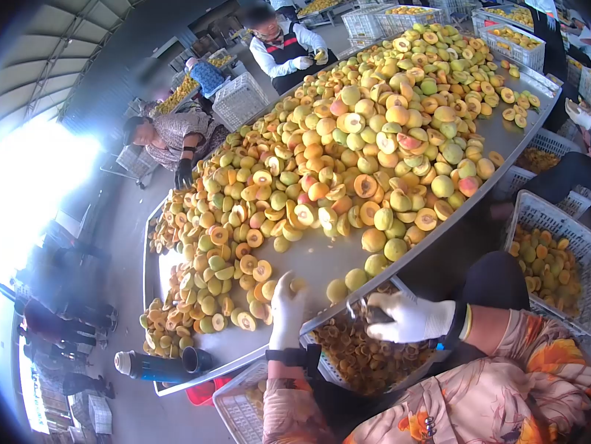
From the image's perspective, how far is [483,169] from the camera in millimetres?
440

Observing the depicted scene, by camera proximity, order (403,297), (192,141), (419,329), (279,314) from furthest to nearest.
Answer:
(192,141)
(279,314)
(403,297)
(419,329)

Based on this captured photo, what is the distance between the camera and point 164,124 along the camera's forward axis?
107.5cm

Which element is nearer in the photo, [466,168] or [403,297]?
[403,297]

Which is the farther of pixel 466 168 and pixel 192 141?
pixel 192 141

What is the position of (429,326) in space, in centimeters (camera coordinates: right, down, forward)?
(19.3, 15.1, 26.3)

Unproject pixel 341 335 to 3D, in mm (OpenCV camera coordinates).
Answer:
(148, 373, 673)

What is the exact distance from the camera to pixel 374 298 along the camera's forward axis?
33.0 cm

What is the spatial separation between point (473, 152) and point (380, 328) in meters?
0.541

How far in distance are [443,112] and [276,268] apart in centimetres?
68.8

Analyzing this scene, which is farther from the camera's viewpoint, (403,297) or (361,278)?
(361,278)

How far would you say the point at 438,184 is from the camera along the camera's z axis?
49.5cm

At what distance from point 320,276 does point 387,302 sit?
298 millimetres

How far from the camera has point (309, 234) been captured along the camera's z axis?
0.665 metres

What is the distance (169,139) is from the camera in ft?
3.949

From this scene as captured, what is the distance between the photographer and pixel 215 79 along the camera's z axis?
2.648m

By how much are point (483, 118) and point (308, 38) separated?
47.04 inches

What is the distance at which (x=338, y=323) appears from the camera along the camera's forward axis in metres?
0.704

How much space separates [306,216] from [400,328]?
416 millimetres

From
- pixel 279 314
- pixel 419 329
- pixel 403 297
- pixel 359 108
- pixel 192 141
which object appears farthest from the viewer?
pixel 192 141

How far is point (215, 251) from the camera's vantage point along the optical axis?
76.4 cm

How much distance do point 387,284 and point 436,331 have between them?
16.66 inches

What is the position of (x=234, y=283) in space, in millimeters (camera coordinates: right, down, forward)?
(-209, 206, 732)
